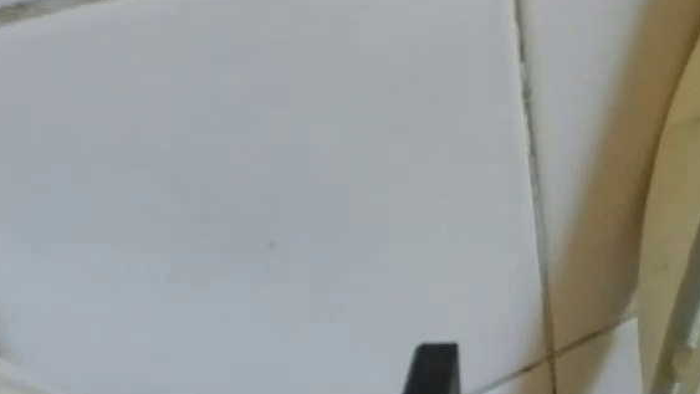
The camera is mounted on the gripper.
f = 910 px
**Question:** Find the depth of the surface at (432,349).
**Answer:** about 15 centimeters

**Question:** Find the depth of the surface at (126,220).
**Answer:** about 17 centimeters

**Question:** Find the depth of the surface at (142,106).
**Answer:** about 16 centimeters

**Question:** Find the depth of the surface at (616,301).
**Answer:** about 23 centimeters

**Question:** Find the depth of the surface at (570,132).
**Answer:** about 20 centimeters

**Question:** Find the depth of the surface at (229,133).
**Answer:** about 17 centimeters

